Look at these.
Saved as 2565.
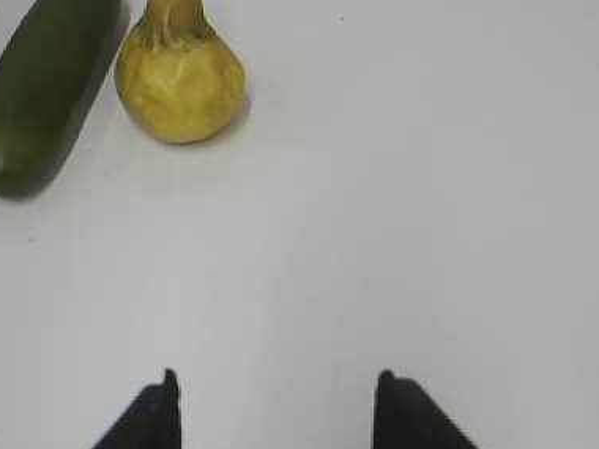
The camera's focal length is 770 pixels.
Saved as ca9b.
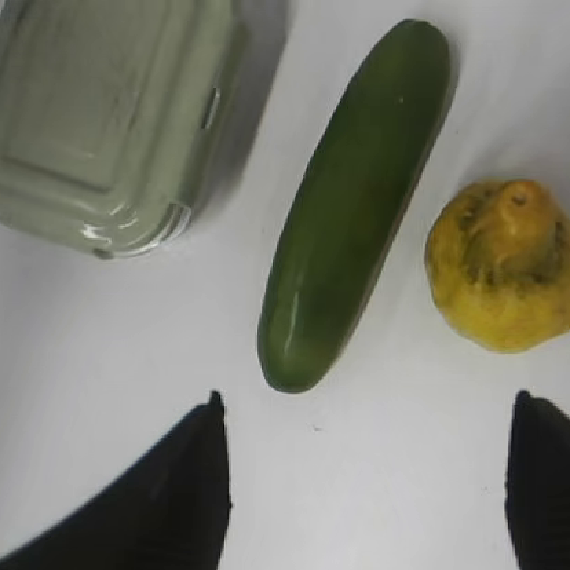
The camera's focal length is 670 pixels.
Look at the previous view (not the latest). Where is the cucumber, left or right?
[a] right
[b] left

[b] left

